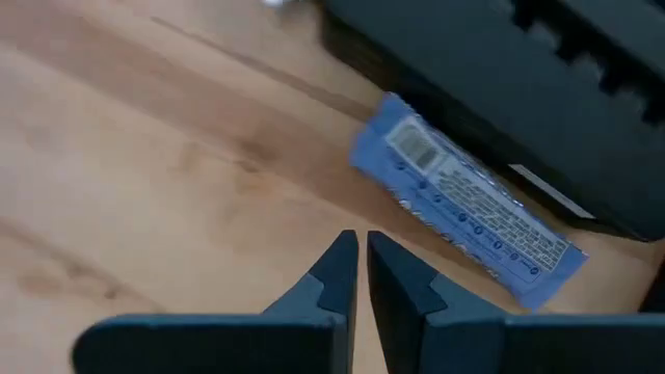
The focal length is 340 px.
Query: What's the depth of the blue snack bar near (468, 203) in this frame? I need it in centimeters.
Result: 15 centimeters.
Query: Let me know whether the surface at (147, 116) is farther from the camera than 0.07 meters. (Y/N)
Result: Y.
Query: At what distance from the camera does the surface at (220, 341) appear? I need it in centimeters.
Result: 3 centimeters.
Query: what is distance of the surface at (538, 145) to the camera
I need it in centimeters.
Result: 13 centimeters.
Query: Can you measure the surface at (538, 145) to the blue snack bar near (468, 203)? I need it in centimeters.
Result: 4 centimeters.
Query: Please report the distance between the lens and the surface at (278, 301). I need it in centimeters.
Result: 6 centimeters.
